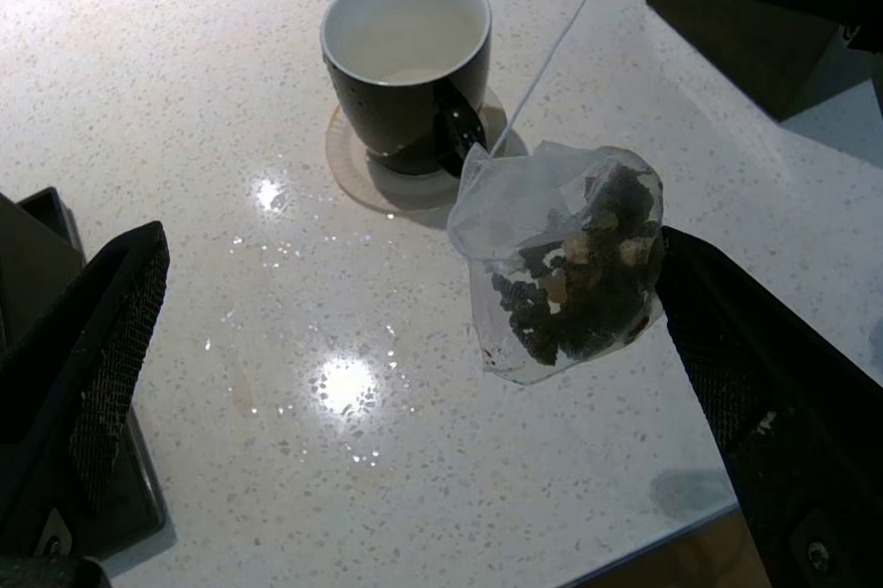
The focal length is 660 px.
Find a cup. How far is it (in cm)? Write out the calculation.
Location: (407, 20)
Edge pixels: (327, 67), (487, 71)
Size in pixels = √((487 − 327)² + (71 − 67)²) = 160 px
Real size ≈ 8.4 cm
Distance = focal length × real size ÷ size in pixels = 660 × 8.4 ÷ 160 = 34.6 cm
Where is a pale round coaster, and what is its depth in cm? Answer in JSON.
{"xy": [389, 191], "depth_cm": 41.2}
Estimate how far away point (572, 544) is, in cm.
30.7
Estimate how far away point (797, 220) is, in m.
0.364
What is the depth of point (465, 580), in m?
0.308
